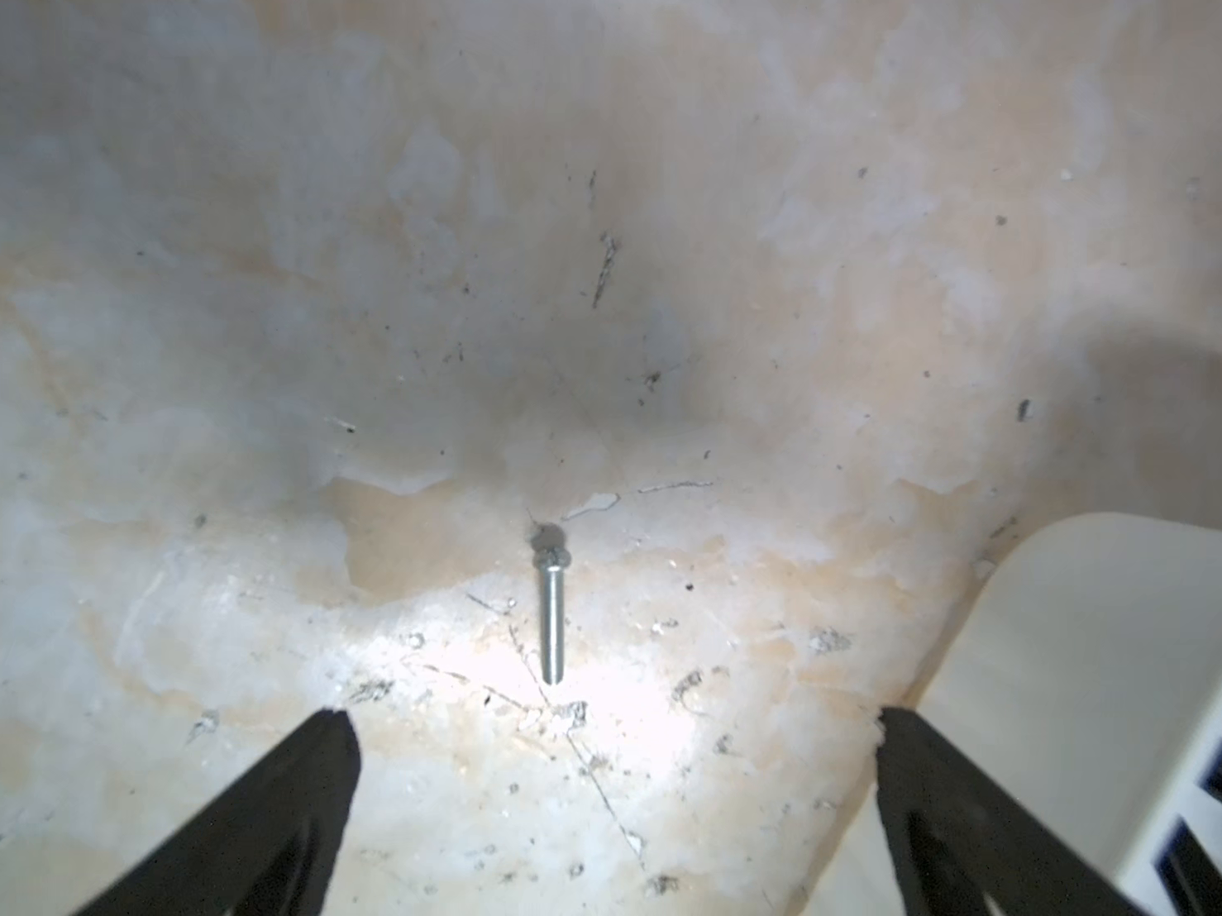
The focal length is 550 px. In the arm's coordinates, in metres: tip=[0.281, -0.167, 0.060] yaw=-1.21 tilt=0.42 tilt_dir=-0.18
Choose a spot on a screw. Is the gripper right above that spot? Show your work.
Screw: at (554, 559)
Going straight down, the gripper lands at: (585, 606)
Gap right in the image: about -0.009 m
Gap up in the image: about 0.014 m
Image right, in the arm's axes = (cos(yaw), sin(yaw)) = (cos(-1.21), sin(-1.21)) = (0.353, -0.936)
Image up, in the arm's axes = (-sin(yaw), cos(yaw)) = (0.936, 0.353)
Move = gap right * image right + gap up * image up = -0.009 * (0.353, -0.936) + 0.014 * (0.936, 0.353) = (0.010, 0.013) m
Goal = tip + move = (0.281, -0.167) + (0.010, 0.013) = (0.291, -0.154) m
Distance to move = sqrt(0.010^2 + 0.013^2) = 0.016 m
Lined up (within 0.02 m)? 0.016 < 0.02, so yes
